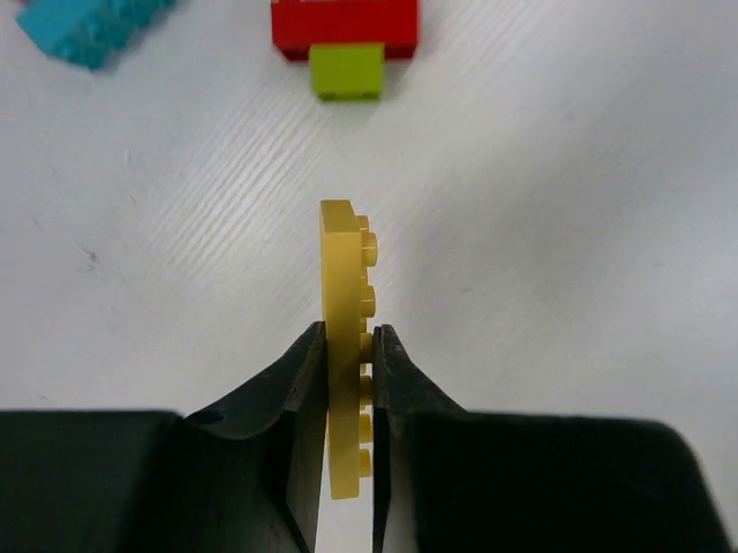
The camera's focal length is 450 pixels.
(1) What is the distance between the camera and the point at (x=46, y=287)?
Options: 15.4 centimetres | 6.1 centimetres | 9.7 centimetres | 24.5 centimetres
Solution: 24.5 centimetres
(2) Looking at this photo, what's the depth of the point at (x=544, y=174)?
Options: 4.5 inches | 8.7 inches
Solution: 8.7 inches
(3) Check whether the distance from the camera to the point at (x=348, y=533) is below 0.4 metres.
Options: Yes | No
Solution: Yes
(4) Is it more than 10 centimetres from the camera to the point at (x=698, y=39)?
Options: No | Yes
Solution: Yes
